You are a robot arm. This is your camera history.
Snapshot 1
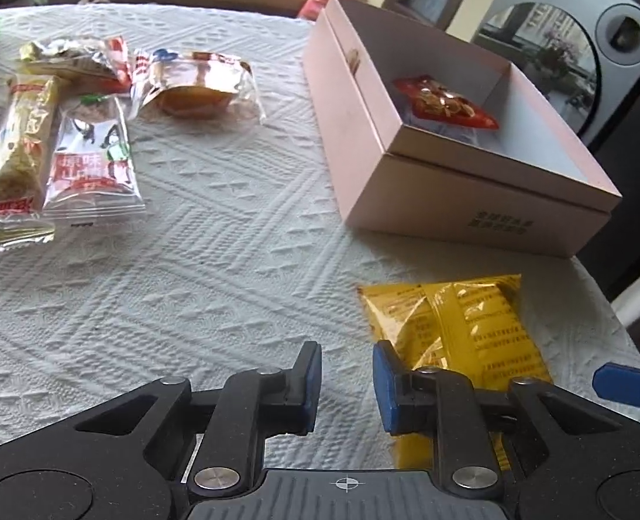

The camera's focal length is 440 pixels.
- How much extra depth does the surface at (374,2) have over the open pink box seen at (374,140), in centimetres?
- 156.8 cm
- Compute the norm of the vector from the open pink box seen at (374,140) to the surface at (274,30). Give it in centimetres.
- 23.7 cm
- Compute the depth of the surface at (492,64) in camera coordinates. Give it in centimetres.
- 37.5 cm
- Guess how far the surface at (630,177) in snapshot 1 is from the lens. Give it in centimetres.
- 94.9 cm
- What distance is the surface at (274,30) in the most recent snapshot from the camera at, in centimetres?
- 37.4 cm
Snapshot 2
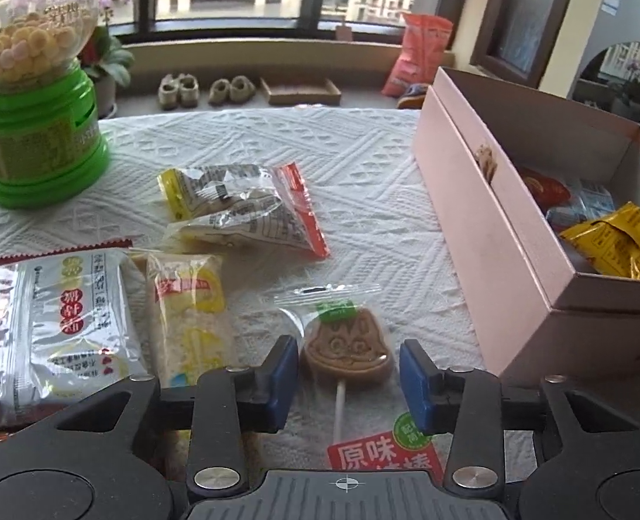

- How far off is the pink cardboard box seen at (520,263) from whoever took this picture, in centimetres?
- 15.8 cm
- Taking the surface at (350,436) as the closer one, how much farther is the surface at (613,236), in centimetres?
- 7.3 cm
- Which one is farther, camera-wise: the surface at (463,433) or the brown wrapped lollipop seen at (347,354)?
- the brown wrapped lollipop seen at (347,354)
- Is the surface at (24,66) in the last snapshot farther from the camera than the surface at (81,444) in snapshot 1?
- yes
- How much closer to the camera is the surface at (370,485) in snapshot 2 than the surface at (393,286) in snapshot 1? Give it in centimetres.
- 14.3 cm
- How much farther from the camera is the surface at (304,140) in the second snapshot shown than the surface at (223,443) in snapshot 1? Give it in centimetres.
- 22.0 cm
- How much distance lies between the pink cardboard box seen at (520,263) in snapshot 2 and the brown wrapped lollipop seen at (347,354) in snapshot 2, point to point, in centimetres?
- 7.5 cm
